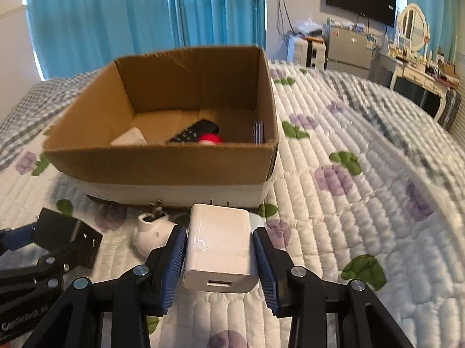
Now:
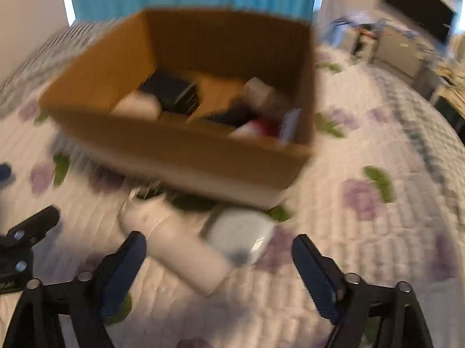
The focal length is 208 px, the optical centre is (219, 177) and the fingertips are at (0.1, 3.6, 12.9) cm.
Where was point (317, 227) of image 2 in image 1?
[300, 212]
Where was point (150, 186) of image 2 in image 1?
[154, 209]
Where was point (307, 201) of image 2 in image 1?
[287, 195]
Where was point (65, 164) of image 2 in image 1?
[69, 210]
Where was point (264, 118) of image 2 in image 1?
[236, 135]
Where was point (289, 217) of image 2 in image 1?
[275, 212]
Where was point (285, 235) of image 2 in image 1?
[276, 226]
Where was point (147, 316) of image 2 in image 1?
[174, 324]
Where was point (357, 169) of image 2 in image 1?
[324, 158]
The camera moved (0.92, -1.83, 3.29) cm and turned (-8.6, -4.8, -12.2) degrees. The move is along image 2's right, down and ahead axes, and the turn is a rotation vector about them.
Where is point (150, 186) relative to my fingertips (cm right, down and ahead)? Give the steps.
Match in image 1: (154, 209)
Lens distortion: small
Without the rotation = (154, 209) rotated by (8.6, 4.8, 12.2) degrees = (171, 165)
Shift in x = 171 − 150 = 21 px
Pixels from centre = 171 − 219 = -48 px
Depth = (focal length × move right − pixels from centre × move ahead) / shift = (208 × 0.92 − (-48) × 3.29) / 21 = (191.36 − (-157.92)) / 21 = 349.28 / 21 = 16.6 cm
Right of the camera ≈ -5.7 cm
Down from the camera ≈ 0.7 cm
Offset = (right, down, depth) − fingertips = (-5.7, 0.7, 16.6) − (0.1, 3.6, 12.9) = (-5.8, -2.9, 3.7) cm
Between the fingers? no
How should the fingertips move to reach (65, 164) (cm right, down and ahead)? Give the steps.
Match in image 1: (69, 210)
Lens distortion: noticeable, but triangulation still works here
Without the rotation = (69, 210) rotated by (8.6, 4.8, 12.2) degrees = (94, 149)
Shift in x = 94 − 65 = 29 px
Pixels from centre = 94 − 219 = -125 px
Depth = (focal length × move right − pixels from centre × move ahead) / shift = (208 × 0.92 − (-125) × 3.29) / 29 = (191.36 − (-411.25)) / 29 = 602.61 / 29 = 20.8 cm
Right of the camera ≈ -19.3 cm
Down from the camera ≈ -1.7 cm
Offset = (right, down, depth) − fingertips = (-19.3, -1.7, 20.8) − (0.1, 3.6, 12.9) = (-19.4, -5.3, 7.9) cm
Between the fingers? no
